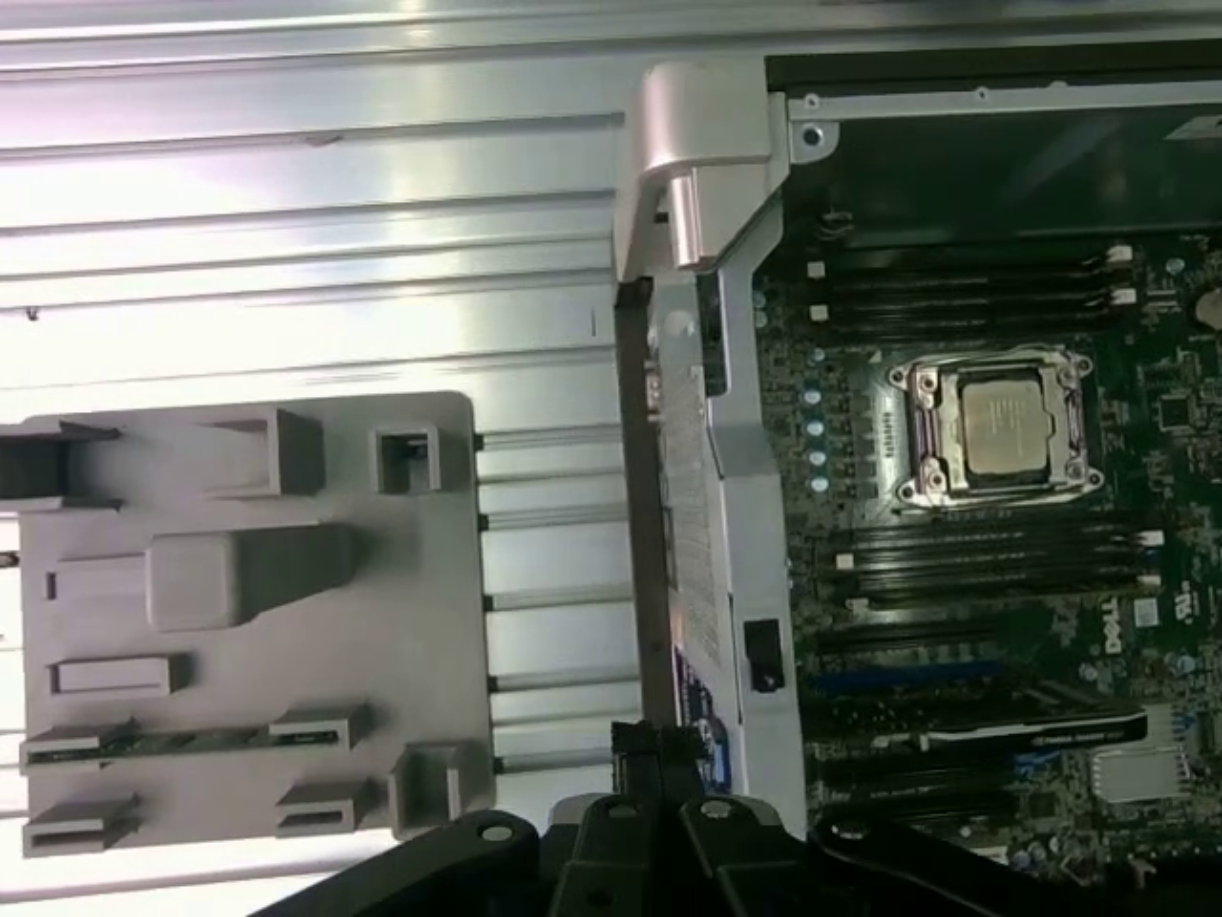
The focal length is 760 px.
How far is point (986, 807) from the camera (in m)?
0.355
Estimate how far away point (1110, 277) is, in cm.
35.7
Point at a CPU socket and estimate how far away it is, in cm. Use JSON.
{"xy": [995, 415], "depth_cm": 35.8}
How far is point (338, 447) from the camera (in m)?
0.366
